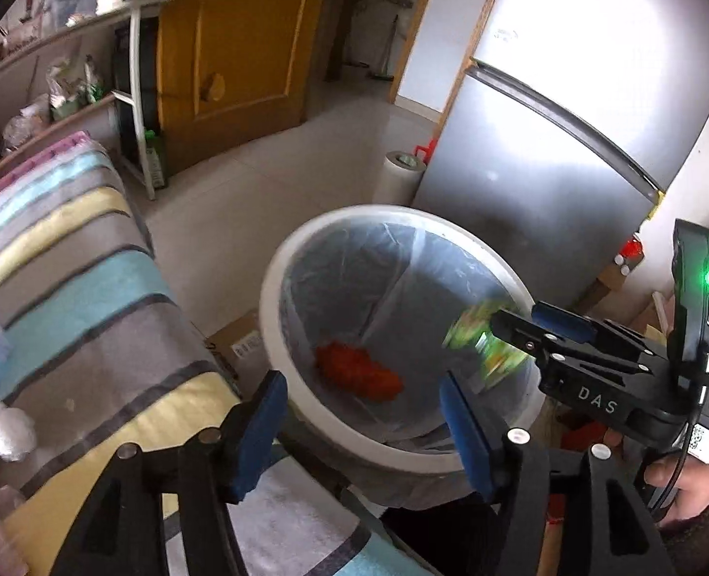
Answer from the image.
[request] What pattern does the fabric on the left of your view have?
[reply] It has wide stripes in grey, yellow and light blue with darker bands between them.
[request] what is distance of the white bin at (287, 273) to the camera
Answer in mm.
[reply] 228 mm
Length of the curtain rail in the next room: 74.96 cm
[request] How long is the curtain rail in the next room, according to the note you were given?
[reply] The curtain rail in the next room is 74.96 cm long.
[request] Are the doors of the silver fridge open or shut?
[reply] Shut
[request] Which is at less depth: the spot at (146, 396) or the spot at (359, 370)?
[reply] the spot at (146, 396)
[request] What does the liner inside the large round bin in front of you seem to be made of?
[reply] Thin plastic
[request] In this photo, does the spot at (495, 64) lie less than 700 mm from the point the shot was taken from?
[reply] yes
